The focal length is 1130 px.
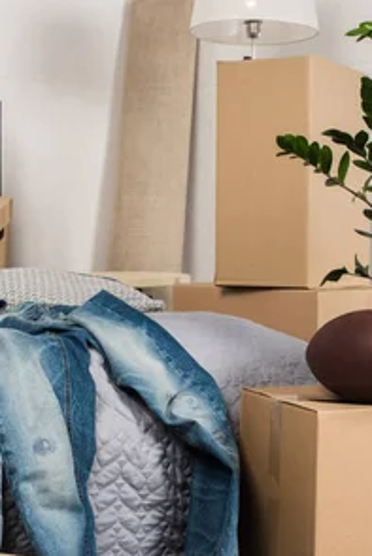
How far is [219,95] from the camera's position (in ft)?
8.91

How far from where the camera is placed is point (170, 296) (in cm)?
331

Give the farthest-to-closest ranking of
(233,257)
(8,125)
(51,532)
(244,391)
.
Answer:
(8,125)
(233,257)
(244,391)
(51,532)

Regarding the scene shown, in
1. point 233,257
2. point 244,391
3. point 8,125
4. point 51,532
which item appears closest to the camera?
point 51,532

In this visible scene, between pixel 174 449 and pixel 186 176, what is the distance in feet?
7.92

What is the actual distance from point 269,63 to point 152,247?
1333 millimetres

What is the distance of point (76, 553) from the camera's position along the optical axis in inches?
60.9

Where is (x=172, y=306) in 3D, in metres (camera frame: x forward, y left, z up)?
(3.02, 0.04, -0.08)

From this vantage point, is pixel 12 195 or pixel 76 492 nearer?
pixel 76 492

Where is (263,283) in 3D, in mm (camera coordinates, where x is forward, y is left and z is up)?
(2663, -184, -13)

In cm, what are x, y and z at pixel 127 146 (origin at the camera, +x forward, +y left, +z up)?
(400, 21, 47)

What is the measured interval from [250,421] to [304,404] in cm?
14

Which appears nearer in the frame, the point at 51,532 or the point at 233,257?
the point at 51,532

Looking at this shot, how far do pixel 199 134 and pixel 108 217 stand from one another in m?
0.45

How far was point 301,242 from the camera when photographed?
2582 millimetres

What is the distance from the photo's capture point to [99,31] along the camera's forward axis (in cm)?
410

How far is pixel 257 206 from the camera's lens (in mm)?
2678

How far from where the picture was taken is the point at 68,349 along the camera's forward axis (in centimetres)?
168

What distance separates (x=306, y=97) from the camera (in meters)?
2.60

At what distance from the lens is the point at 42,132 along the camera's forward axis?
3.93m

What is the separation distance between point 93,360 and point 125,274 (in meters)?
1.63

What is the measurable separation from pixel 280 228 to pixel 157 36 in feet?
5.18

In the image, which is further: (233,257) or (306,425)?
(233,257)
